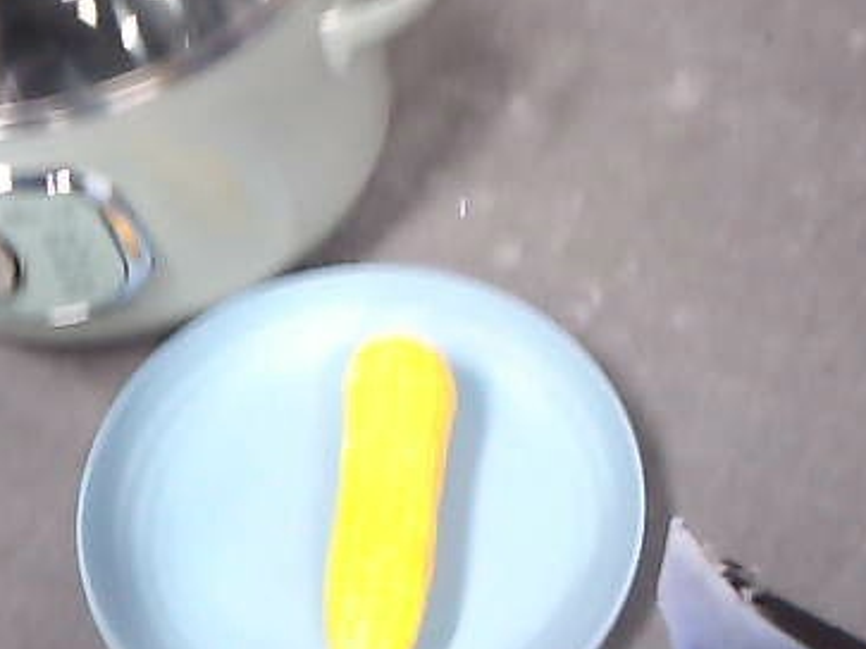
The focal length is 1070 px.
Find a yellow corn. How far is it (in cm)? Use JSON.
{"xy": [390, 471], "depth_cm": 36.6}
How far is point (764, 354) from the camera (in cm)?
41.3
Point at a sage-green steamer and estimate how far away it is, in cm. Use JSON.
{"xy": [211, 156], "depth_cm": 38.0}
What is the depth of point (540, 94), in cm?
51.5
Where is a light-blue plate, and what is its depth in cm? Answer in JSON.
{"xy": [192, 516], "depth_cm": 40.3}
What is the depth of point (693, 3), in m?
0.535
